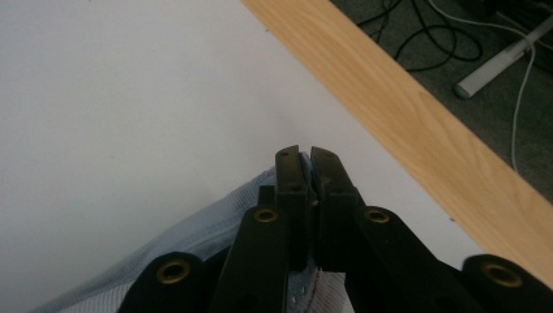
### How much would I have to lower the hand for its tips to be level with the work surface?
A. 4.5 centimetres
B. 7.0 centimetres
B

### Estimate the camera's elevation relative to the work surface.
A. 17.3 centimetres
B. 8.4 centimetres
A

